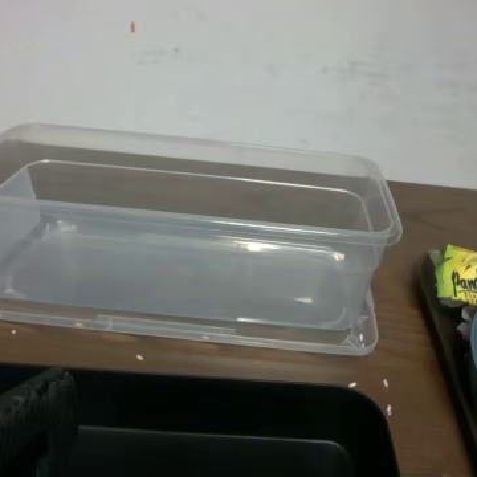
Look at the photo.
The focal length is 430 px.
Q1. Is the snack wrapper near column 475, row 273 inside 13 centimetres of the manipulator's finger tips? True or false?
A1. False.

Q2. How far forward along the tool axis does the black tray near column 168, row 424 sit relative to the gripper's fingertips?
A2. 0.110 metres.

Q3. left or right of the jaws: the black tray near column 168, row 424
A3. Left.

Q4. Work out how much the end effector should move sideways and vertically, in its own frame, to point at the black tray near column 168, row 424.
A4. Left 0.063 metres / down 0.139 metres.

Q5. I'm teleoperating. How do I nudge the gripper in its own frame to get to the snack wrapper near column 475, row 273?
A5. Right 0.163 metres / down 0.106 metres / forward 0.231 metres.

